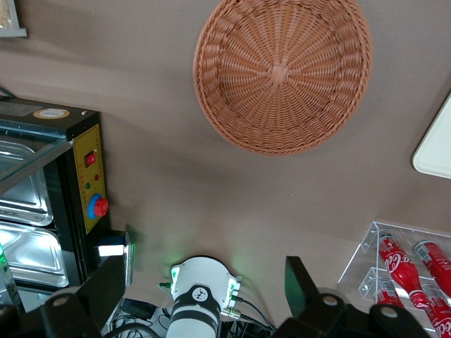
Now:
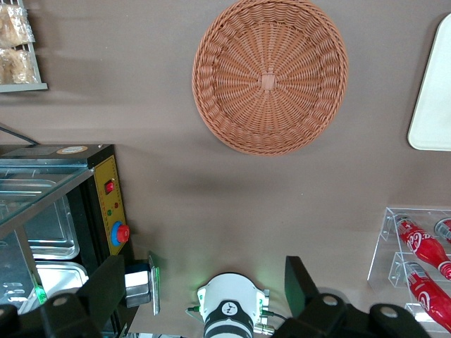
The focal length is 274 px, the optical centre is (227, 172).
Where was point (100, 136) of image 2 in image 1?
[85, 100]
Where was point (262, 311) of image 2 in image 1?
[231, 296]
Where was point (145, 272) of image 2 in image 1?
[121, 246]
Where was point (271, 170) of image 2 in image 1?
[265, 167]
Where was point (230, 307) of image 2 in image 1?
[200, 293]
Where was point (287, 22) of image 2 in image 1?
[313, 9]
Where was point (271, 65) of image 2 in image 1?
[286, 56]
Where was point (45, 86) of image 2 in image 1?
[24, 33]
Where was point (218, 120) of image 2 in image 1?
[217, 108]
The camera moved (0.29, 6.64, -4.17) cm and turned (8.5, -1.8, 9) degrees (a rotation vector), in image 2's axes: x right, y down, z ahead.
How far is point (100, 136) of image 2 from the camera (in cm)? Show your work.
In image 1: (85, 100)
Lens distortion: small
Corrected for the turn = (85, 100) rotated by (-8.5, 1.8, -9) degrees = (93, 164)
Disparity in y = 164 - 136 = 28 px
Pixels from centre = 164 - 172 = -8 px
Depth = (focal length * move down - pixels from centre * move ahead) / disparity = (274 * 6.64 - (-8) * (-4.17)) / 28 = (1819.36 - 33.36) / 28 = 1786 / 28 = 63.8 cm
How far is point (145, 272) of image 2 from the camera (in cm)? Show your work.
In image 1: (121, 246)
Lens distortion: small
Corrected for the turn = (121, 246) rotated by (-8.5, 1.8, -9) degrees = (142, 307)
Disparity in y = 307 - 272 = 35 px
Pixels from centre = 307 - 172 = 135 px
Depth = (focal length * move down - pixels from centre * move ahead) / disparity = (274 * 6.64 - 135 * (-4.17)) / 35 = (1819.36 - (-562.95)) / 35 = 2382.31 / 35 = 68.1 cm
